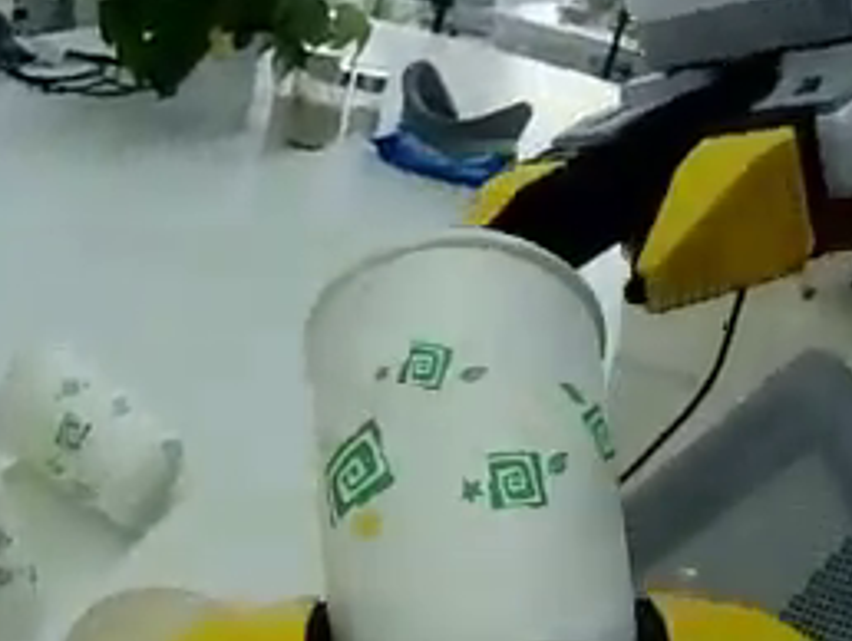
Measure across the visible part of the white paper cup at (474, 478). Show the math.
Physical size ≈ 4.9 cm
Edges: (322, 499), (610, 461)
Size in the image = √((610 − 322)² + (499 − 461)²) = 290 px
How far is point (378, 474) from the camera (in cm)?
10.8
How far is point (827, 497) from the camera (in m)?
0.26
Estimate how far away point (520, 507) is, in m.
0.10
